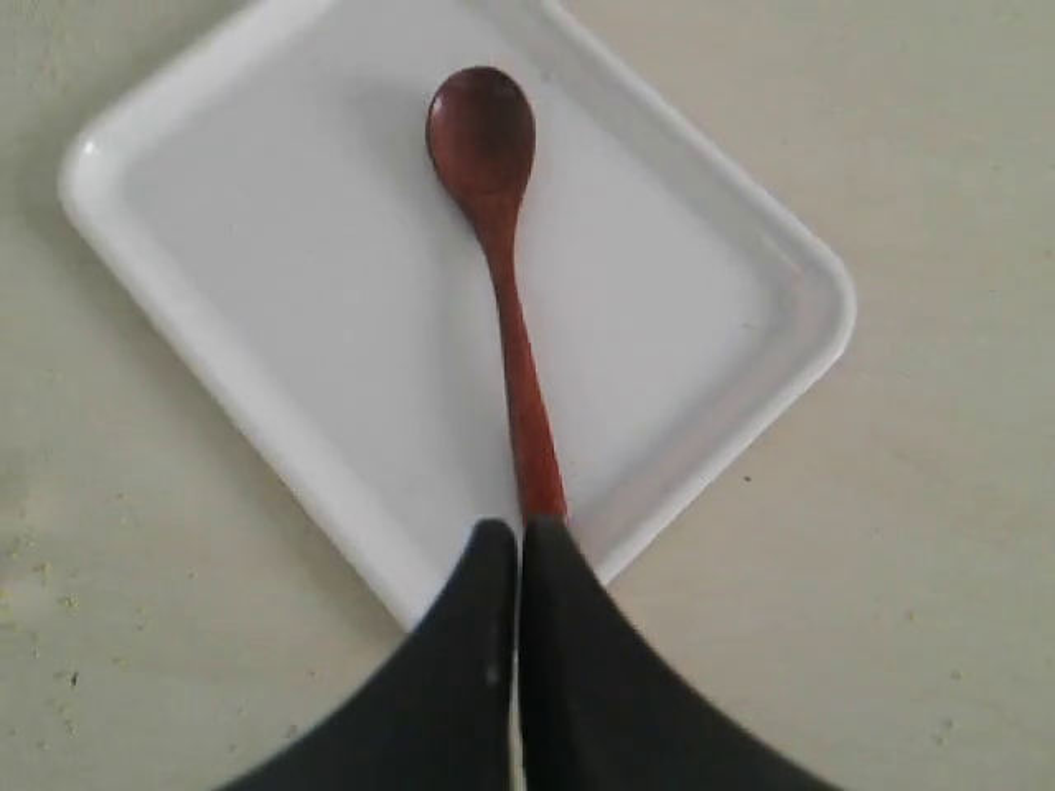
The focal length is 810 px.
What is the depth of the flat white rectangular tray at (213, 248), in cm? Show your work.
Physical size ~ 20.3 cm
Opposite edges: (247, 438), (659, 95)
Size in the image = sqrt((659 - 247)**2 + (438 - 95)**2) = 536 px
Depth = focal length * physical size / size in the image = 810 * 20.3 / 536 = 30.7 cm
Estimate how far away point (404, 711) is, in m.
0.070
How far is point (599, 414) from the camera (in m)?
0.291
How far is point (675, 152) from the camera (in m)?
0.317
